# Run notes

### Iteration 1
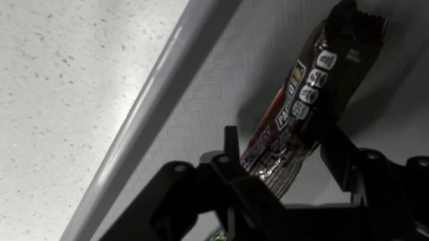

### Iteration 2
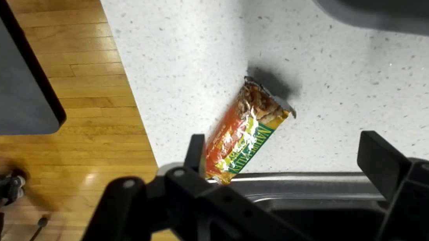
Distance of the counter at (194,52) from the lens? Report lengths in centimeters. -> approximately 22.8 centimeters
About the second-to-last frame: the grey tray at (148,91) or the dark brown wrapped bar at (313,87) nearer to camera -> the dark brown wrapped bar
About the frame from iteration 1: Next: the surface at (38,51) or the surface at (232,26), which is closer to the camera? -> the surface at (232,26)
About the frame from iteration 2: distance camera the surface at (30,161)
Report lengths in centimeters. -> approximately 178.6 centimeters
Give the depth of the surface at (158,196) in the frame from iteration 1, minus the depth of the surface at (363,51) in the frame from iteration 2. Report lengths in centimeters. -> -10.8 centimeters
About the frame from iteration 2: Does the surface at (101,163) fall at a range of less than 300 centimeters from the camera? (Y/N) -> Y
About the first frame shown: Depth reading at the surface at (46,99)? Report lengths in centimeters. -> approximately 19.5 centimeters
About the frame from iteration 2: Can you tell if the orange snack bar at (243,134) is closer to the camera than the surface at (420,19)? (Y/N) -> N
